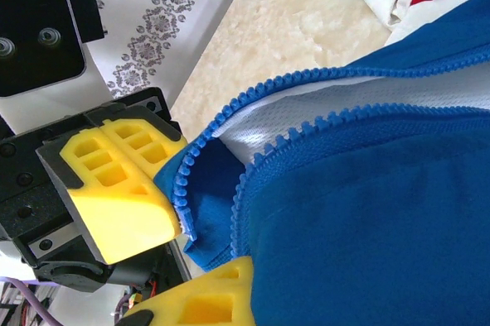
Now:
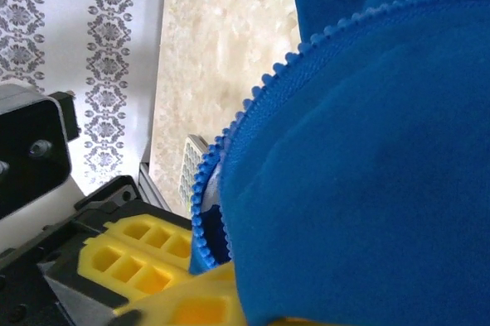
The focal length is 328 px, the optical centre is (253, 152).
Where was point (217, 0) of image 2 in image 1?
[280, 46]
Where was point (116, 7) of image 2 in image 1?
[176, 6]
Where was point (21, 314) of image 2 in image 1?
moved
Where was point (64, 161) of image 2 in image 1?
moved
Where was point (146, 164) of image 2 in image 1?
hidden
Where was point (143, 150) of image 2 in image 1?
hidden
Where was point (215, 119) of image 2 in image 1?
hidden
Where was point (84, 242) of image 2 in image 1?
moved
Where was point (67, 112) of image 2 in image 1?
moved
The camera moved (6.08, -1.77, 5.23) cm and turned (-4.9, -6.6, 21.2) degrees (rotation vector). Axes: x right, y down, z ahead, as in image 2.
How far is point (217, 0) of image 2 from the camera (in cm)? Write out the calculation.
Same point in image 1: (280, 46)
Lens distortion: small
Corrected for the turn = (280, 46) rotated by (4.9, 6.6, -21.2) degrees = (272, 4)
Disparity in x = 272 - 217 = 55 px
Pixels from centre = 272 - 253 = 19 px
Depth = (focal length * move right - pixels from centre * move ahead) / disparity = (328 * 6.08 - 19 * 5.23) / 55 = (1994.24 - 99.37) / 55 = 1894.87 / 55 = 34.5 cm
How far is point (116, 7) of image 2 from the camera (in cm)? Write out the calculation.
Same point in image 1: (176, 6)
Lens distortion: small
Corrected for the turn = (176, 6) rotated by (4.9, 6.6, -21.2) degrees = (159, 8)
Disparity in x = 159 - 116 = 43 px
Pixels from centre = 159 - 253 = -94 px
Depth = (focal length * move right - pixels from centre * move ahead) / disparity = (328 * 6.08 - (-94) * 5.23) / 43 = (1994.24 - (-491.62)) / 43 = 2485.86 / 43 = 57.8 cm
